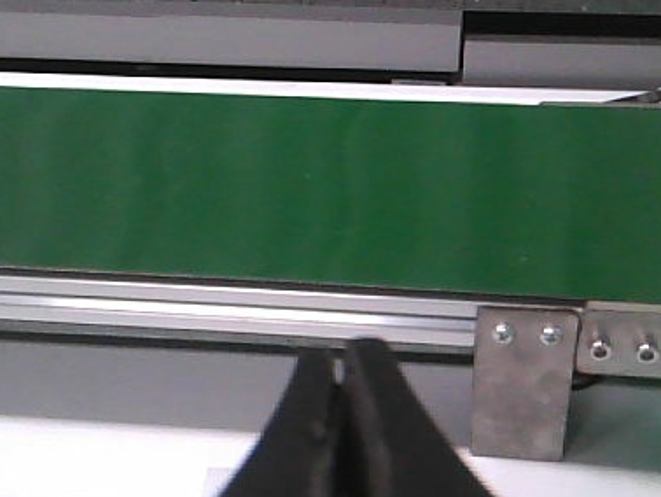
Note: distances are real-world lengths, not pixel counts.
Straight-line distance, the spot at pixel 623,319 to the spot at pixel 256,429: 6 inches.
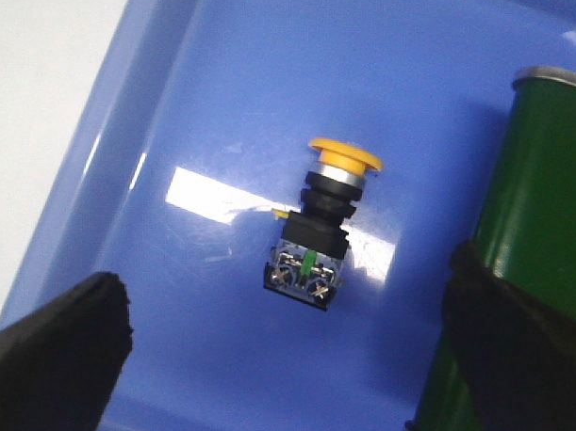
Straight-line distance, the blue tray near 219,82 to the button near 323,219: 4 inches.
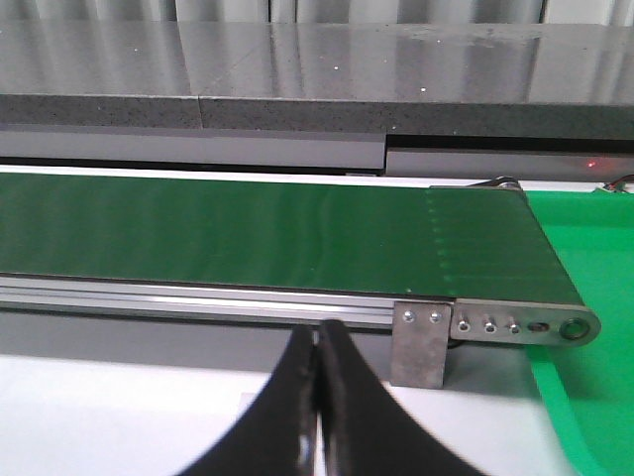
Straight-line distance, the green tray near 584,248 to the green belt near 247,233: 12 inches.
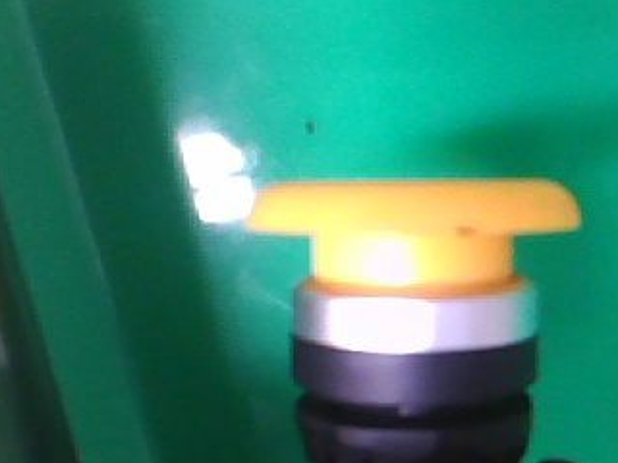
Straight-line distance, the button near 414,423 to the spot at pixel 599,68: 3 inches.
